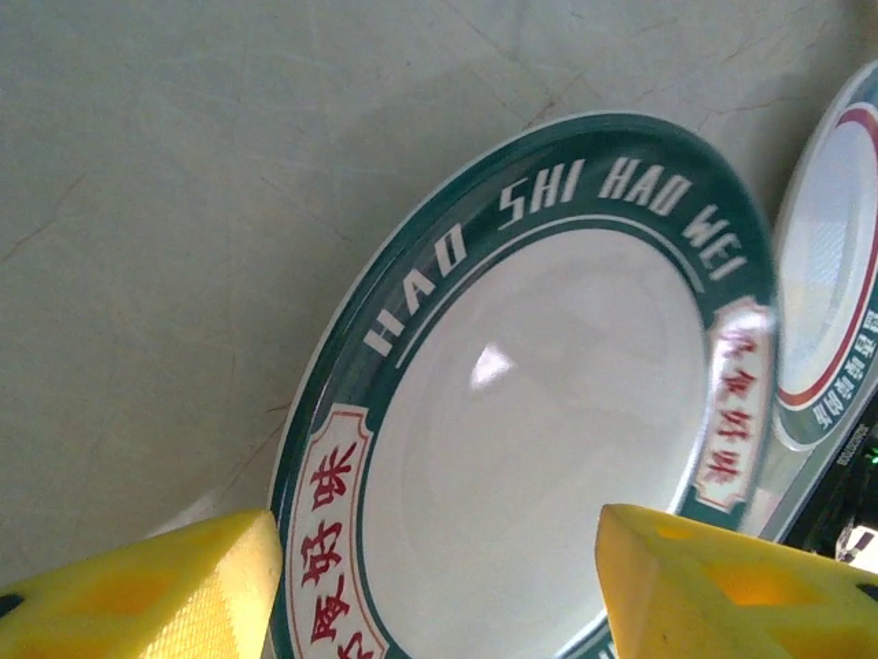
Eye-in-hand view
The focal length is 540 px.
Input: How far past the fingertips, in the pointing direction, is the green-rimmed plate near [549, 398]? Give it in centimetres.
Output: 6.3 cm.
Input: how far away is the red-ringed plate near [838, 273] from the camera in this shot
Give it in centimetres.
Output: 28.1 cm.
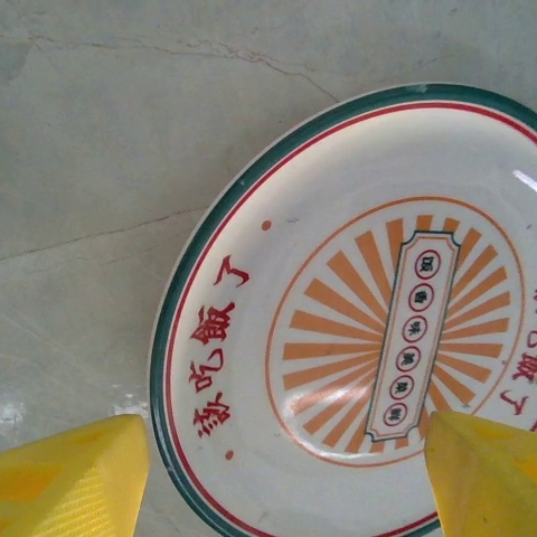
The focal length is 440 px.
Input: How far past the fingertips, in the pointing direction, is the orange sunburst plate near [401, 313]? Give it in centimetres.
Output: 7.3 cm.
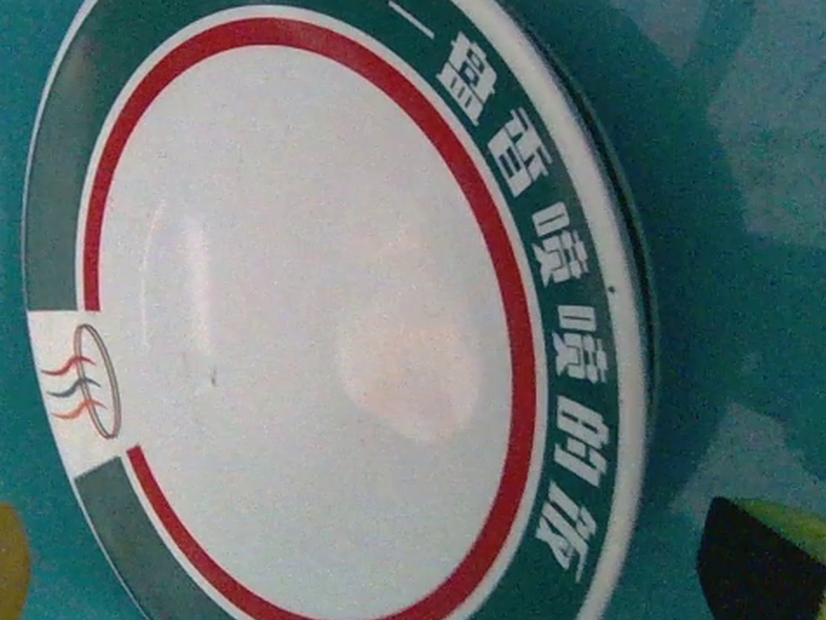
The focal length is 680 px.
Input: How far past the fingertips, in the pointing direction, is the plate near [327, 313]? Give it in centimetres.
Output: 6.6 cm.
